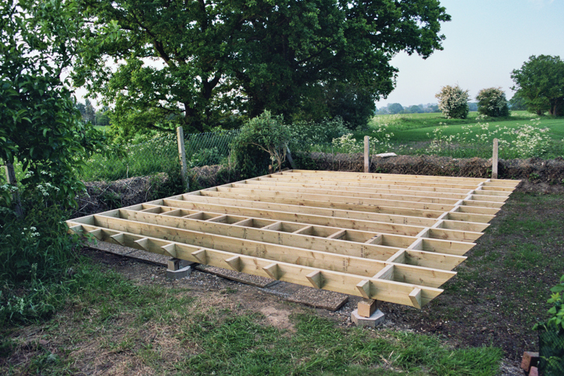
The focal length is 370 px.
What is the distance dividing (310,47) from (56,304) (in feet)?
36.9

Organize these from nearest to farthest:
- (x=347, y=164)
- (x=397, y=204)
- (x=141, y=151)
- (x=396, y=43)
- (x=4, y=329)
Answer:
(x=4, y=329) → (x=397, y=204) → (x=141, y=151) → (x=347, y=164) → (x=396, y=43)

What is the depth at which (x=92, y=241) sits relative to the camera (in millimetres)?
4027

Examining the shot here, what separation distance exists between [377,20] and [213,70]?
22.3 ft

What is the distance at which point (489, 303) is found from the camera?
10.7ft

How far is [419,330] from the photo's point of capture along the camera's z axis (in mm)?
2775

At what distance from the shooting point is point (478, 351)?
2426 mm

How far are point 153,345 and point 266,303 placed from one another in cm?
99

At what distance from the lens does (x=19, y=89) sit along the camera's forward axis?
127 inches

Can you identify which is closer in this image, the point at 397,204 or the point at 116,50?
the point at 397,204

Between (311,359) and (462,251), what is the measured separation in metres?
1.69

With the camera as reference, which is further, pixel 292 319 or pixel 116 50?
pixel 116 50

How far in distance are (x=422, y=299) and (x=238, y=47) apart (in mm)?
11441

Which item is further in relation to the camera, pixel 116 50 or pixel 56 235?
pixel 116 50

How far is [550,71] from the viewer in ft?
127

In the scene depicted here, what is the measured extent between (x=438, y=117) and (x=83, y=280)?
103 ft

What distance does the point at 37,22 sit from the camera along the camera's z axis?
3.33m

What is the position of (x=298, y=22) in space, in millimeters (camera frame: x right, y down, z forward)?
(537, -5242, 11711)

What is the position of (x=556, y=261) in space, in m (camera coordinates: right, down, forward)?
(3.14, 0.84, 4.22)

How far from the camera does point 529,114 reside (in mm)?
33438

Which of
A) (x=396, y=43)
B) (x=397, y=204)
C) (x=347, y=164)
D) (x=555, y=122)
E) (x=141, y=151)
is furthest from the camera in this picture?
(x=555, y=122)

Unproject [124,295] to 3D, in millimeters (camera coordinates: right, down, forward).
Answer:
(-1406, 963, 3291)

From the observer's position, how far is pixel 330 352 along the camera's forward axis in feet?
7.91
